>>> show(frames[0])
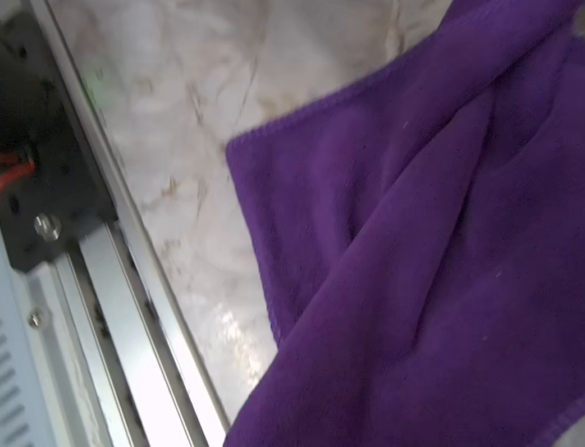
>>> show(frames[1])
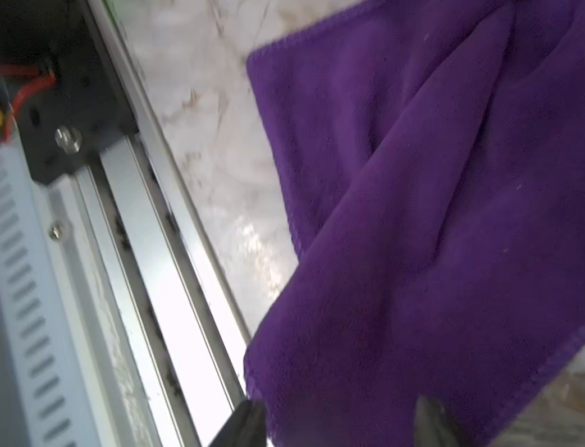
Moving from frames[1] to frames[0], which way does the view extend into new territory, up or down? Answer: Up.
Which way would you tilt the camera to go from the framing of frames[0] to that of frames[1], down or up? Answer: Down.
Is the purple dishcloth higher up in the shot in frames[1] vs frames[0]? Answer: Yes.
